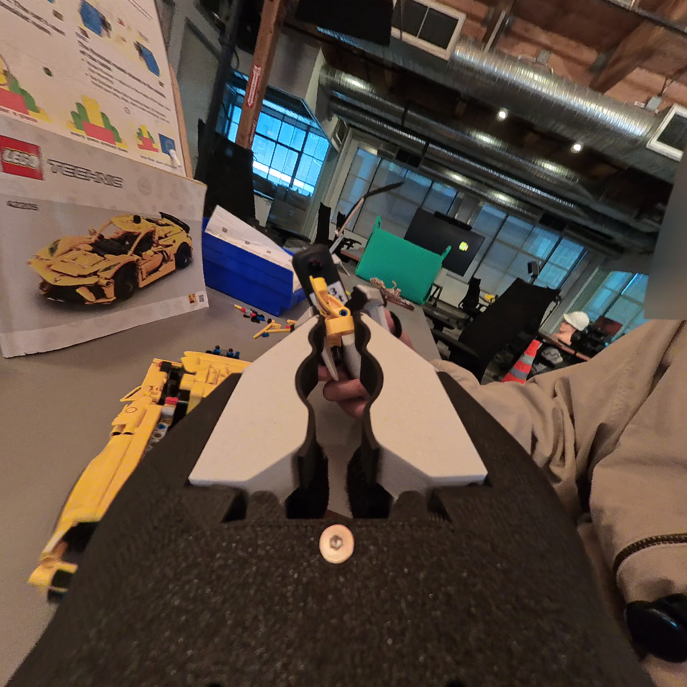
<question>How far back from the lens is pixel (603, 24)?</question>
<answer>Roughly 2.61 m</answer>
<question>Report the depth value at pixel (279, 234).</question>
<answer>Roughly 1.72 m</answer>
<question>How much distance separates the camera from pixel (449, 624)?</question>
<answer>Roughly 0.04 m</answer>
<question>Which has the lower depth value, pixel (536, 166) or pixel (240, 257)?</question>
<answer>Pixel (240, 257)</answer>
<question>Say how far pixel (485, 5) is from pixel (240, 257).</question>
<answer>Roughly 4.24 m</answer>
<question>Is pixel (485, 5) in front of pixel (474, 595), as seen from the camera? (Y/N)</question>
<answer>N</answer>
